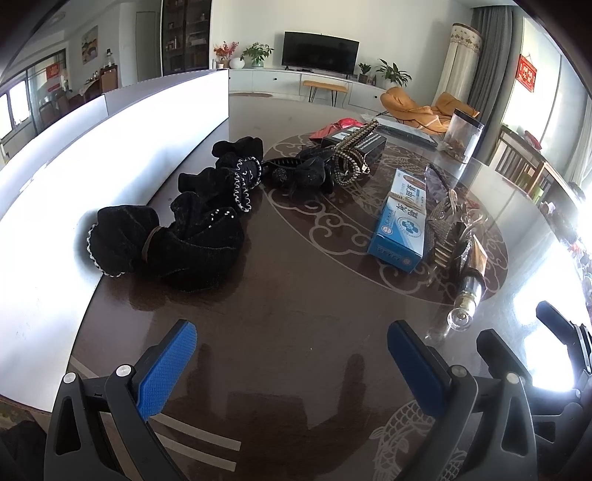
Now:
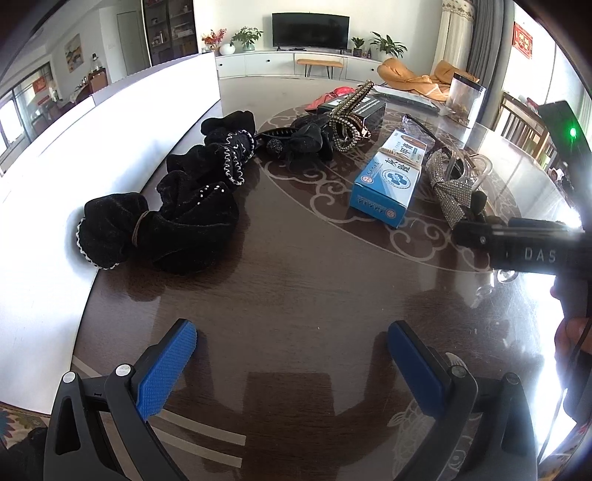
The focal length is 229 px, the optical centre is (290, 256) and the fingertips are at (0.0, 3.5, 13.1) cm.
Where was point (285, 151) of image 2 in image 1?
[289, 181]
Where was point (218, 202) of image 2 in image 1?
[227, 227]
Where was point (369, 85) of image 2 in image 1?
[375, 123]
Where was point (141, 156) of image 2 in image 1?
[150, 167]
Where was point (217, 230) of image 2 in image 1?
[224, 253]
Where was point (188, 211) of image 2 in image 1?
[199, 232]
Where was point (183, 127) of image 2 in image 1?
[192, 143]
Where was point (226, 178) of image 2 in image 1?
[235, 204]
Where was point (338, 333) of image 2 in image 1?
[328, 354]
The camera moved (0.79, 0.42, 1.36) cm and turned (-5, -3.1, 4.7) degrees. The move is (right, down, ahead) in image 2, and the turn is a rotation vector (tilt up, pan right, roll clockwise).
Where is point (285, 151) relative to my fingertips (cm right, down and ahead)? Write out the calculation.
Same point in image 1: (289, 181)
Lens distortion: small
With the camera's turn undone = (289, 181) rotated by (5, 3.1, -4.7) degrees = (294, 158)
Shift in x = 294 - 285 = 9 px, too small to triangulate
Estimated depth ~ 18.5 cm
Right of the camera ~ -0.4 cm
Down from the camera ~ -9.2 cm
Offset = (right, down, depth) - fingertips = (-0.4, -9.2, 18.5) - (0.0, 3.5, 13.1) = (-0.4, -12.7, 5.4) cm
Between the fingers? no
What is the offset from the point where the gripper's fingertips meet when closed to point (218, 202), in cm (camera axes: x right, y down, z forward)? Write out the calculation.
Same point in image 1: (227, 227)
Lens distortion: too large to triangulate
Estimated depth ~ 12.7 cm
Right of the camera ~ -4.2 cm
Down from the camera ~ -3.2 cm
Offset = (right, down, depth) - fingertips = (-4.2, -3.2, 12.7) - (0.0, 3.5, 13.1) = (-4.2, -6.7, -0.4) cm
Between the fingers? no
